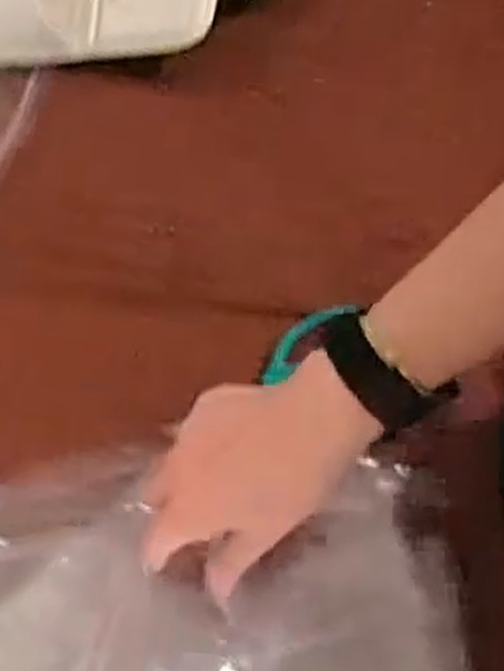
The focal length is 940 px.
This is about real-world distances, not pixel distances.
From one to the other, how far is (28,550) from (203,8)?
0.403m

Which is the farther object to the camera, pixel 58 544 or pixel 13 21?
pixel 13 21

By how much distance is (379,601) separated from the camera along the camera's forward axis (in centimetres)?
55.6

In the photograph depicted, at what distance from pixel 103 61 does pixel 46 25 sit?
0.050 metres

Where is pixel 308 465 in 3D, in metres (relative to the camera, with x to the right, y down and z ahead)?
(0.028, 0.062, 0.471)

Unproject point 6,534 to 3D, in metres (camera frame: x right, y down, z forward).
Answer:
(-0.144, 0.114, 0.573)

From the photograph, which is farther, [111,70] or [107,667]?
[111,70]

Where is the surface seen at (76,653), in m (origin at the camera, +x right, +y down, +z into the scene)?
(-0.092, 0.165, 0.522)

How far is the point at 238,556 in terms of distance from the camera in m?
0.504

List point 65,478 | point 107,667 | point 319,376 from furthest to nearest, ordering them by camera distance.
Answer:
point 65,478, point 107,667, point 319,376

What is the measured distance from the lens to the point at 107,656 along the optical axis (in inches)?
20.71

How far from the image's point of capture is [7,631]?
51.2 cm

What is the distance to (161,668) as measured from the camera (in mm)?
532

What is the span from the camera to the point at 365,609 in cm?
55.5

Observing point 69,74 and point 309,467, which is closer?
point 309,467

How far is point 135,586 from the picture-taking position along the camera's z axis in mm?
540

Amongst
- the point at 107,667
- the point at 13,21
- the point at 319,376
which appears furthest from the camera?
the point at 13,21

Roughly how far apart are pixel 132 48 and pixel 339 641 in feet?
1.421

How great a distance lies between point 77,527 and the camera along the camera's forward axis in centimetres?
57.4

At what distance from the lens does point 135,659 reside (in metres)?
0.529

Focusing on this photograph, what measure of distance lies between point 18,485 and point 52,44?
1.083 ft

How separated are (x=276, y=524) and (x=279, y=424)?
0.159ft
